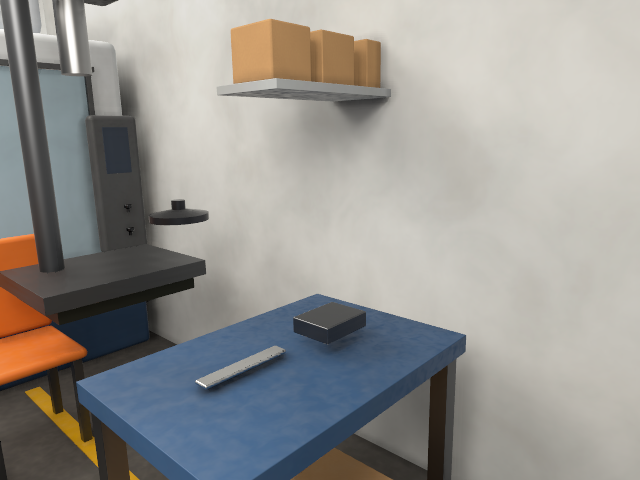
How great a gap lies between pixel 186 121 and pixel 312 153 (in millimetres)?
1026

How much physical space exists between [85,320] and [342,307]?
2235mm

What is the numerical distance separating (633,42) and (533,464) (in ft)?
4.634

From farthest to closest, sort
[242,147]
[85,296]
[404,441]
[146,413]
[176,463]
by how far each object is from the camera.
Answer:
1. [242,147]
2. [404,441]
3. [85,296]
4. [146,413]
5. [176,463]

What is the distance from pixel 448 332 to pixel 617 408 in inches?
22.33

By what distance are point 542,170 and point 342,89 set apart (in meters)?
0.709

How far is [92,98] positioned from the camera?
2930mm

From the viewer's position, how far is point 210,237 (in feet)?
9.451

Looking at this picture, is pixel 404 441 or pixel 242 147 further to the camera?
pixel 242 147

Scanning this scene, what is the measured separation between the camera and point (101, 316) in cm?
315.8

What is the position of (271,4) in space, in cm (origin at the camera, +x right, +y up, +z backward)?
(-22.3, 108.1, -222.6)

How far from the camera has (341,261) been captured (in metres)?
2.203

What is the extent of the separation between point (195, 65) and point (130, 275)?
1.301m

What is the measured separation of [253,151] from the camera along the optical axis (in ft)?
8.155

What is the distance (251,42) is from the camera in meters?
1.534

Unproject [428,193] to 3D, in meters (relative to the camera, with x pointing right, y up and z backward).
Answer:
(0.412, 0.177, -1.843)

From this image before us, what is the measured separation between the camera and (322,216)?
7.335ft

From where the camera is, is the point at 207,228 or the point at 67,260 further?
the point at 207,228

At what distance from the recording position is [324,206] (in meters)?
2.217

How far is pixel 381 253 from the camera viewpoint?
6.700ft

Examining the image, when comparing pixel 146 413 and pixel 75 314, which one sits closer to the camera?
pixel 146 413

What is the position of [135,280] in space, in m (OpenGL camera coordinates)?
(-0.770, -0.169, -2.024)

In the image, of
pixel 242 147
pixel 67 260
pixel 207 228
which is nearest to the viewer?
pixel 67 260
